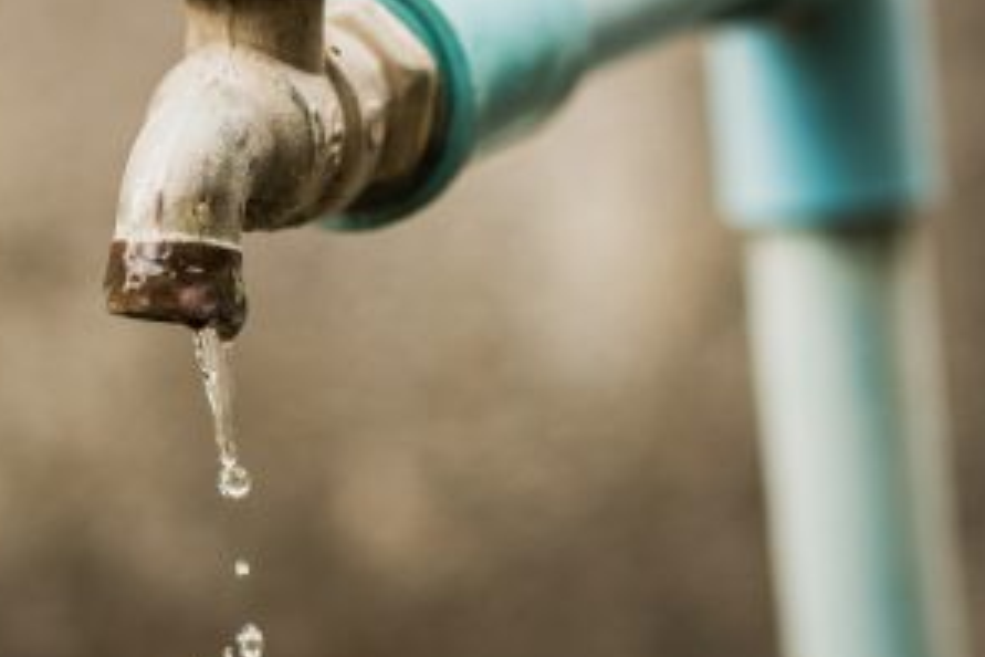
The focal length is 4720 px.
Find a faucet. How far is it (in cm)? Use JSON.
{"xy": [243, 18], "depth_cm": 54.8}
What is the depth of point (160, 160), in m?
0.530
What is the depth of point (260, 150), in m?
0.538
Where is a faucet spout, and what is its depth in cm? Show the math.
Pixel: (260, 144)
Endpoints: (107, 303), (386, 14)
Apparent span = sqrt((386 - 107)**2 + (303 - 14)**2) = 402 px
Actual span ~ 4.6 cm
Depth = focal length * actual span / apparent span = 4720 * 4.6 / 402 = 54.0 cm
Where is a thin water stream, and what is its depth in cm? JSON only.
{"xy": [233, 486], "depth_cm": 57.8}
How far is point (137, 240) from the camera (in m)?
0.525
